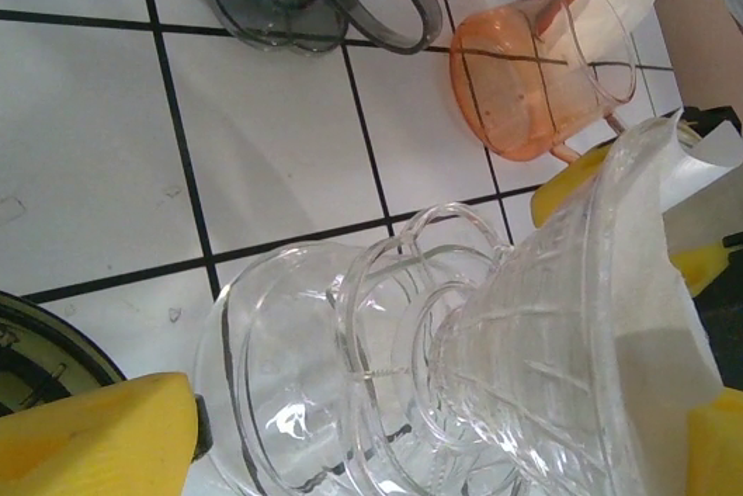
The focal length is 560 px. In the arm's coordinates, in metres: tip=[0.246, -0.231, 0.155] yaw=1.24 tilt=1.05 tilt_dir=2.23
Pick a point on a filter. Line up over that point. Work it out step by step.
Filter: at (658, 280)
Where the gripper would land: (130, 399)
Error right in the picture ≈ 0.017 m
Error up in the picture ≈ 0.018 m
Picture right, in the arm's axes = (cos(yaw), sin(yaw)) = (cos(1.24), sin(1.24)) = (0.325, 0.946)
Picture up, in the arm's axes = (-sin(yaw), cos(yaw)) = (-0.946, 0.325)
Move = error right · picture right + error up · picture up = 0.017 · (0.325, 0.946) + 0.018 · (-0.946, 0.325) = (-0.012, 0.022) m
New position = tip + move = (0.246, -0.231) + (-0.012, 0.022) = (0.234, -0.209) m
Length of the move = √((-0.012)² + 0.022²) = 0.025 m
Lined up before the move (within 0.02 m)? 0.025 ≥ 0.02, so no
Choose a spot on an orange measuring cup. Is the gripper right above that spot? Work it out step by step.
Orange measuring cup: at (524, 82)
Where the gripper would land: (130, 399)
Error right in the picture ≈ 0.231 m
Error up in the picture ≈ 0.217 m
Picture right, in the arm's axes = (cos(yaw), sin(yaw)) = (cos(1.24), sin(1.24)) = (0.325, 0.946)
Picture up, in the arm's axes = (-sin(yaw), cos(yaw)) = (-0.946, 0.325)
Move = error right · picture right + error up · picture up = 0.231 · (0.325, 0.946) + 0.217 · (-0.946, 0.325) = (-0.130, 0.289) m
New position = tip + move = (0.246, -0.231) + (-0.130, 0.289) = (0.116, 0.058) m
Length of the move = √((-0.130)² + 0.289²) = 0.317 m
Lined up (within 0.02 m)? 0.317 ≥ 0.02, so no
